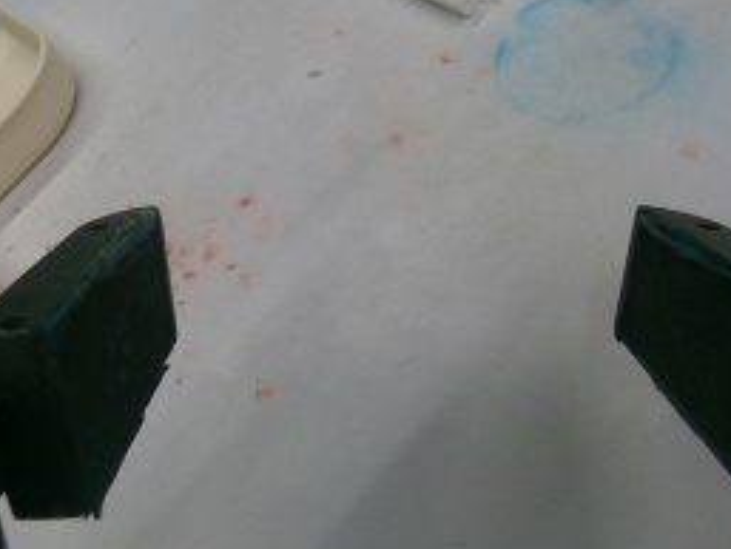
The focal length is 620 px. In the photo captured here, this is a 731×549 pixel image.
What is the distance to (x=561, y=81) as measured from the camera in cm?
15.9

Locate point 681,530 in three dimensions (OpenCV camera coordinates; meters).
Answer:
(0.054, 0.044, 0.104)

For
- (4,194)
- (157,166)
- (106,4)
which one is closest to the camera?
(157,166)

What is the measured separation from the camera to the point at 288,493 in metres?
0.131

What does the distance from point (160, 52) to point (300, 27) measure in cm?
5.8

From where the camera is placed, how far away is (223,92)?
0.670 feet

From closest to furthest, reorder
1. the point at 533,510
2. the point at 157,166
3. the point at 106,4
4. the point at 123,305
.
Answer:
the point at 123,305 → the point at 533,510 → the point at 157,166 → the point at 106,4

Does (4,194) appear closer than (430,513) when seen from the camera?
No

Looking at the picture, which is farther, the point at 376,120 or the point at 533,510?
the point at 376,120

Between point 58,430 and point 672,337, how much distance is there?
0.084 metres

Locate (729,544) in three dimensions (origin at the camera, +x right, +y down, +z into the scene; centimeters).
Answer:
(6.0, 4.5, 10.1)

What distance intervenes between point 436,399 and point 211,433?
5.4cm

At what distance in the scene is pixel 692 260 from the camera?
8.6 cm

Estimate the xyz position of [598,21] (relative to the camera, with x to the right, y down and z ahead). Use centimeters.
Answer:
(6.2, -6.7, 16.4)

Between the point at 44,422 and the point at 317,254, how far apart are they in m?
0.095

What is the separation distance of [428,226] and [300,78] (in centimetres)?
7.4

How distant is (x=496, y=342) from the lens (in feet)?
0.431

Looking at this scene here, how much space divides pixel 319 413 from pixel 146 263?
5.9cm

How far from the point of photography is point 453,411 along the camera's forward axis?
0.418ft

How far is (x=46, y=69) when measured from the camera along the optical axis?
0.216 m

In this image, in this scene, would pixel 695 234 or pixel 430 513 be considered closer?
pixel 695 234

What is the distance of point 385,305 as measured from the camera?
0.145m

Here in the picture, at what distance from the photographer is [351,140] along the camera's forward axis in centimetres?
17.4
